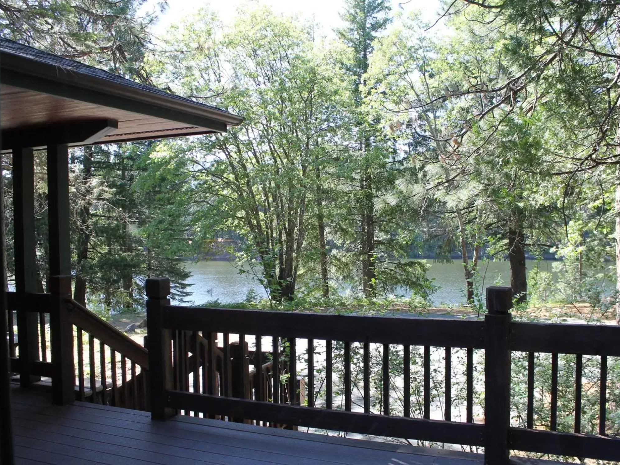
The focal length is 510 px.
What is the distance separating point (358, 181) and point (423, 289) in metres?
6.77

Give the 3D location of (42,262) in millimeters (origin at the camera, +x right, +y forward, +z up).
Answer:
(-7503, 14554, -857)

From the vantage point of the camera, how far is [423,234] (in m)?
17.3

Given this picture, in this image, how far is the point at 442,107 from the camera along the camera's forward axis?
51.4 ft

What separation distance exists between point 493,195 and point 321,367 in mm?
4556

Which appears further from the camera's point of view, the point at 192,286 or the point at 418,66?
the point at 192,286

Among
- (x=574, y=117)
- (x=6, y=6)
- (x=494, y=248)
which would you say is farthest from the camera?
(x=494, y=248)

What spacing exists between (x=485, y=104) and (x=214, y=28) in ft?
30.6

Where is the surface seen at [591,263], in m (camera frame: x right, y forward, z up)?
(8.40, 14.96, -0.92)

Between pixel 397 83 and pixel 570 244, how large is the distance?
8.04 m

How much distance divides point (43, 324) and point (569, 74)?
230 inches

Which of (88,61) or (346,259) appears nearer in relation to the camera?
(88,61)

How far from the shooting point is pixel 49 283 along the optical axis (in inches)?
156

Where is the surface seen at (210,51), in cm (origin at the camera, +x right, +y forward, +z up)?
(-295, 1524, 537)

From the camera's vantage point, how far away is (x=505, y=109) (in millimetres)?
8714

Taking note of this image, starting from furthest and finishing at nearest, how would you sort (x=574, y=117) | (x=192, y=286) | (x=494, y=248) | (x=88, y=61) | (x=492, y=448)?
(x=192, y=286) → (x=494, y=248) → (x=88, y=61) → (x=574, y=117) → (x=492, y=448)

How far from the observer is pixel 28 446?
3187 millimetres

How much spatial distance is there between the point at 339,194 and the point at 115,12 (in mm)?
8597

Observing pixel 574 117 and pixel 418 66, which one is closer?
pixel 574 117

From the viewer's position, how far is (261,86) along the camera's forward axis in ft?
52.7

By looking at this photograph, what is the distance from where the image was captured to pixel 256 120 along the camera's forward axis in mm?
15227

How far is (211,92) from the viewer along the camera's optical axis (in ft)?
49.0

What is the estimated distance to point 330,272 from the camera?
17705mm
